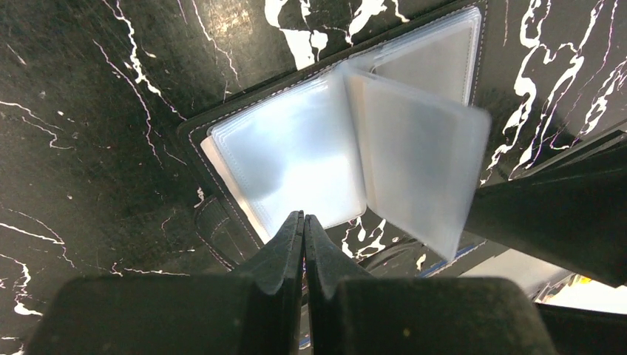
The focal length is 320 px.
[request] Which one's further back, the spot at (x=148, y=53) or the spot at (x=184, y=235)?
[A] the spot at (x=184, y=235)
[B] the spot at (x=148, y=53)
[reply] A
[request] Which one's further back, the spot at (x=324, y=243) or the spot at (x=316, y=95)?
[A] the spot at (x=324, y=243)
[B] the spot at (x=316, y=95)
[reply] B
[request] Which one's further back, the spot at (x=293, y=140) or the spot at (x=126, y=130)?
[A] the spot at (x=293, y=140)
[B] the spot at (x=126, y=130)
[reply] A
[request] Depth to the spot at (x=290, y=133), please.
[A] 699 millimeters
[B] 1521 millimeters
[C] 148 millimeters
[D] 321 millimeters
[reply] C
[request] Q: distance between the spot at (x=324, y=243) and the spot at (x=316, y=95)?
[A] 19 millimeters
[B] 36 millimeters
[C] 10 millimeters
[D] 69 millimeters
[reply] D
